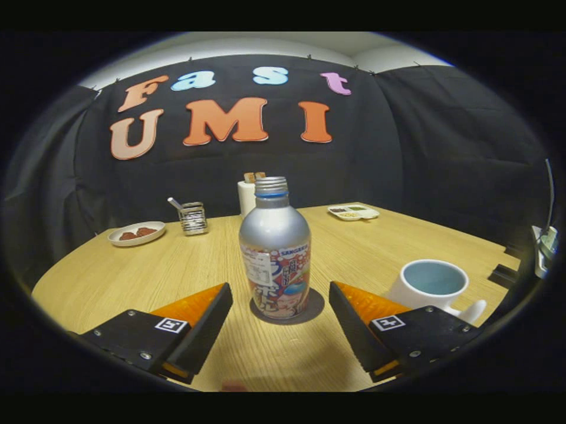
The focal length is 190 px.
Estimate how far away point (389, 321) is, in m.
0.071
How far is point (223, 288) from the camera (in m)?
0.139
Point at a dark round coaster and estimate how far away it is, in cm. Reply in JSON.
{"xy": [313, 305], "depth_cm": 19.6}
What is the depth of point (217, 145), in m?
0.644
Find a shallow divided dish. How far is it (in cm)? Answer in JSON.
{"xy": [353, 212], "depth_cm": 56.7}
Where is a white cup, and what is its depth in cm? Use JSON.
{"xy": [431, 286], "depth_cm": 13.2}
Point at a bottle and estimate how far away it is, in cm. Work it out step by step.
Position in the image: (276, 253)
Opposite edges: (240, 247), (311, 247)
Size in pixels = 311 − 240 = 71 px
Physical size ≈ 6.2 cm
Distance from the camera = focal length × physical size / size in pixels = 190 × 6.2 / 71 = 16.6 cm
